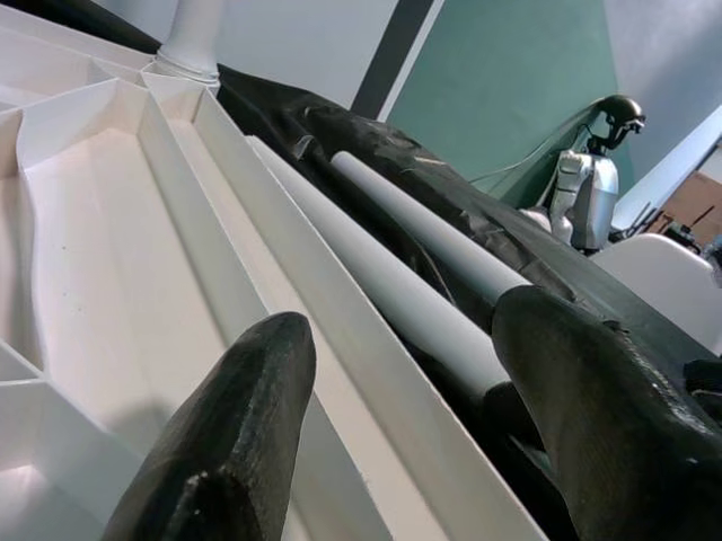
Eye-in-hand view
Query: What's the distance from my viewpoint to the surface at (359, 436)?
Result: About 15.4 cm.
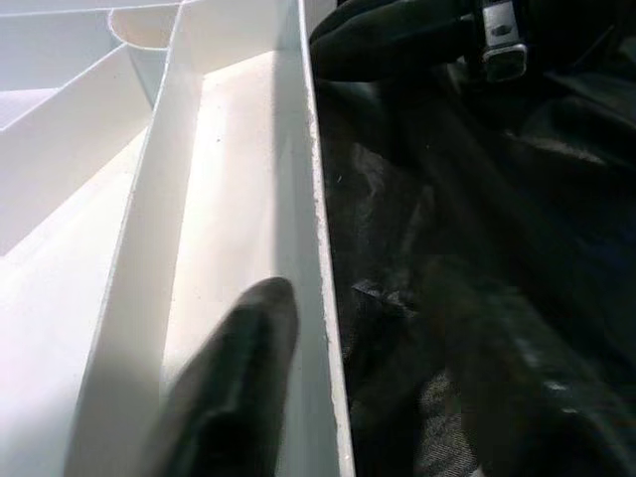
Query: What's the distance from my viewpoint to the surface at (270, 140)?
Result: About 18.0 cm.
